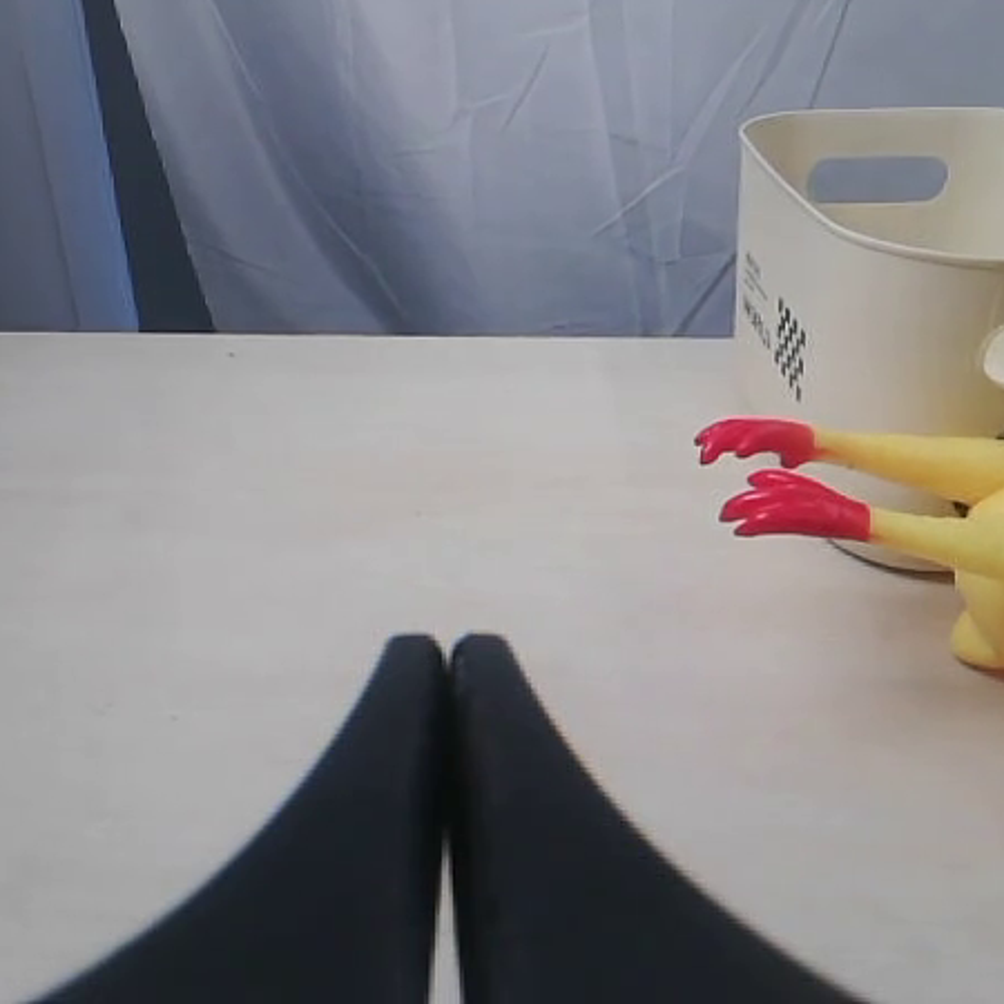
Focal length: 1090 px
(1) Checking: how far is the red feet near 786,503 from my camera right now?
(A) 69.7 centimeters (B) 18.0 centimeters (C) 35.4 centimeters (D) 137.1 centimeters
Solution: C
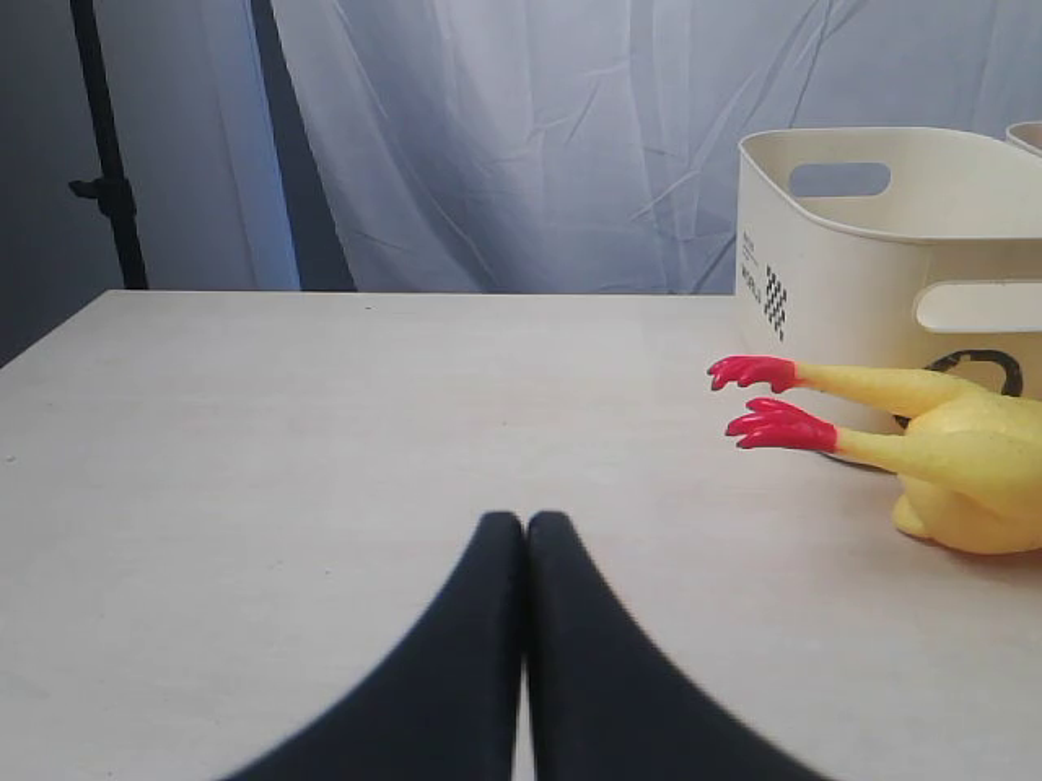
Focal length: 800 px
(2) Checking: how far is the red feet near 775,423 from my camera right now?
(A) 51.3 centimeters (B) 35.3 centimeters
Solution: B
